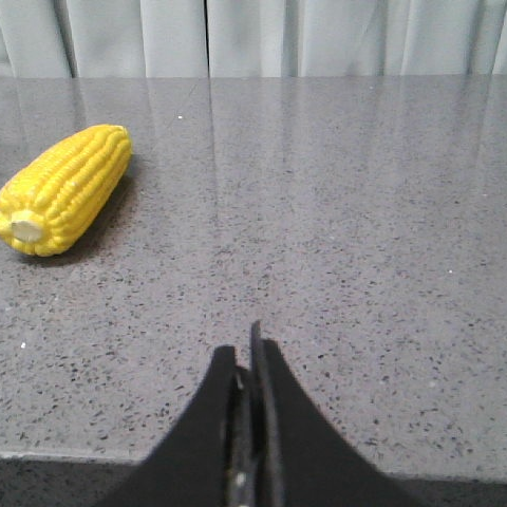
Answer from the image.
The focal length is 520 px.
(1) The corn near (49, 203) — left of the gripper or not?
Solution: Yes.
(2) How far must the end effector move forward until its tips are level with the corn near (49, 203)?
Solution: About 6.9 inches.
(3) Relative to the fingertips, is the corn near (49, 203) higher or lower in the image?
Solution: Higher.
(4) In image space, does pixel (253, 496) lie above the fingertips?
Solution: No.
